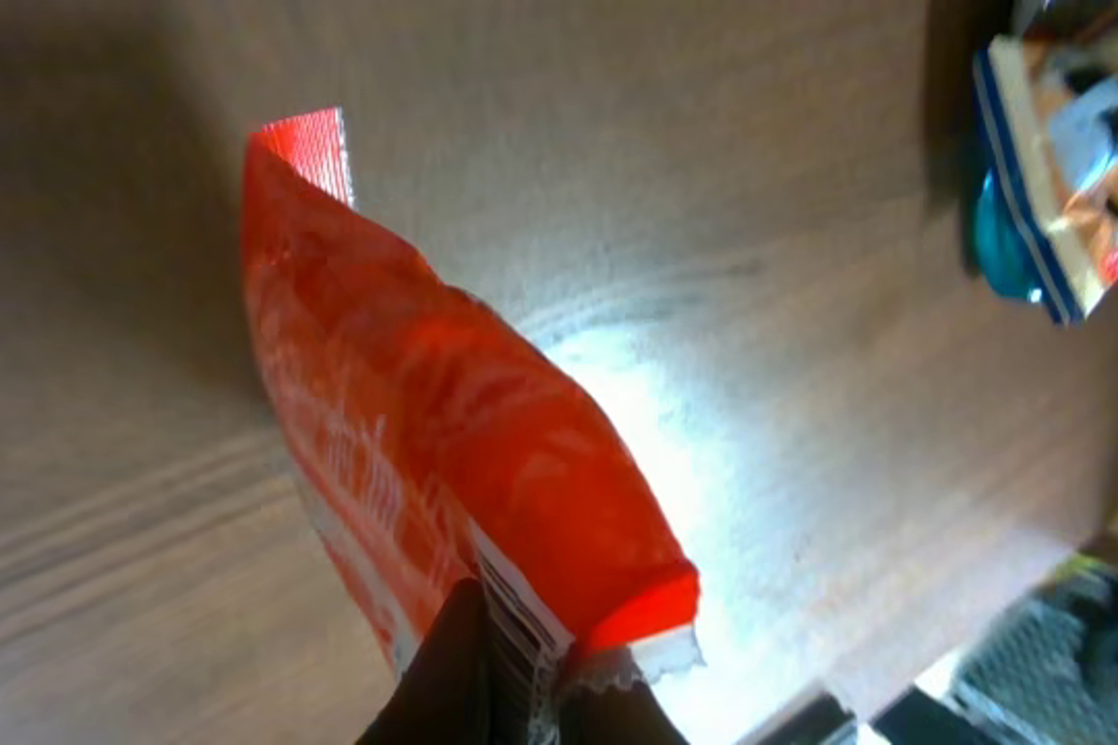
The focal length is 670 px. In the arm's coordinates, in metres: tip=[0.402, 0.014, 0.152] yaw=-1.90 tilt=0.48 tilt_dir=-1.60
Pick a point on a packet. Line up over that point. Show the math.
Packet: pixel (1079, 96)
Where the gripper would land: (319, 352)
Gap right in the image ≈ 0.321 m
Gap up in the image ≈ 0.094 m
Image right, in the arm's axes = (cos(yaw), sin(yaw)) = (cos(-1.90), sin(-1.90)) = (-0.323, -0.946)
Image up, in the arm's axes = (-sin(yaw), cos(yaw)) = (0.946, -0.323)
Move = gap right · image right + gap up · image up = 0.321 · (-0.323, -0.946) + 0.094 · (0.946, -0.323) = (-0.015, -0.334) m
Goal = tip + move = (0.402, 0.014) + (-0.015, -0.334) = (0.387, -0.320) m
Length of the move = √((-0.015)² + (-0.334)²) = 0.334 m
Already lined up (within 0.02 m)? 0.334 ≥ 0.02, so no
